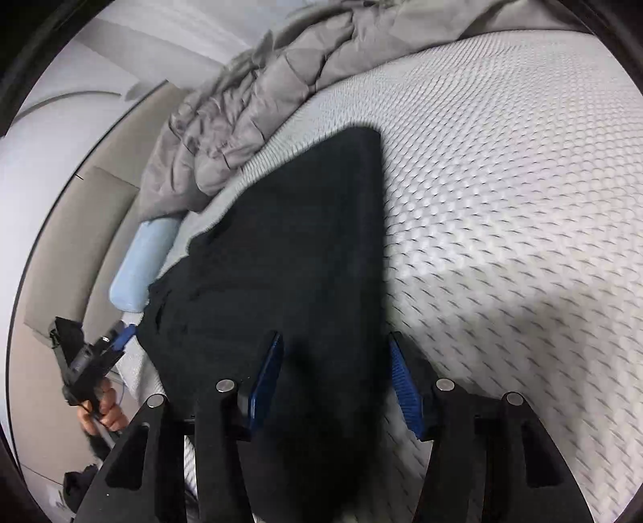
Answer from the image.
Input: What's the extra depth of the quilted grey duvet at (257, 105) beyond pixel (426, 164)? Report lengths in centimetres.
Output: 32.2 cm
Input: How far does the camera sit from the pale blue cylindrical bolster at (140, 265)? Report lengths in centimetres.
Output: 70.8 cm
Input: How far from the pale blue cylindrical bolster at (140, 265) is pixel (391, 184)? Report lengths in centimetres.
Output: 90.3 cm
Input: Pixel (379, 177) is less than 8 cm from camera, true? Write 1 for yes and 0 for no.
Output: 0
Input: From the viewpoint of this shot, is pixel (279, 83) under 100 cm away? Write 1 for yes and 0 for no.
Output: 1
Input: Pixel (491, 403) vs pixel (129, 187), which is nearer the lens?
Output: Pixel (491, 403)
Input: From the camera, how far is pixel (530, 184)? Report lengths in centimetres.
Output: 9.9 cm
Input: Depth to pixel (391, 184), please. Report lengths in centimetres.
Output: 17.1 cm
